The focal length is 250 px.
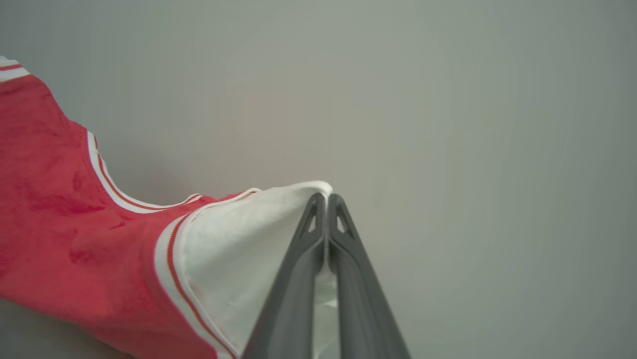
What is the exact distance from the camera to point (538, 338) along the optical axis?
32.1 centimetres

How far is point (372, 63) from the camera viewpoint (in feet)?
0.95

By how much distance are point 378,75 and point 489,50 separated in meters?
0.12

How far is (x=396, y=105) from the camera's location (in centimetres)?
29.0

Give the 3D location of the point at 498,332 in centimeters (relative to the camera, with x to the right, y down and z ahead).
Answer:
(25.4, 21.4, 33.1)

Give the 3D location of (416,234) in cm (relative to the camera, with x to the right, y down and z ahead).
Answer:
(13.0, 7.2, 31.9)

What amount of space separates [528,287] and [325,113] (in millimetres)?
340

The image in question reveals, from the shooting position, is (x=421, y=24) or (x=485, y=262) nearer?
(x=421, y=24)

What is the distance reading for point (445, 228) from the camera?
1.000 ft

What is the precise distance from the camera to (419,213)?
31.0 centimetres

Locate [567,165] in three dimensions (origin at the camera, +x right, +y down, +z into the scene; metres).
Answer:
(0.271, -0.015, 0.253)

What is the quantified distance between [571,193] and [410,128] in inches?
7.37

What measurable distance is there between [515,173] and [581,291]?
7.02 inches

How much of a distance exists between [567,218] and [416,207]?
163 mm

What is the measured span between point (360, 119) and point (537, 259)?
0.27 metres

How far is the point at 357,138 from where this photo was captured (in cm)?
31.2

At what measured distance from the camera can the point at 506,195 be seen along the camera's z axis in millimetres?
275

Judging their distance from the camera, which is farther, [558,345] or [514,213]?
[558,345]

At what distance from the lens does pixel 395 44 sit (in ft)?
0.92

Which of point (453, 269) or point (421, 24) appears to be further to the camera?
point (453, 269)

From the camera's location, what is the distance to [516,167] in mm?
268
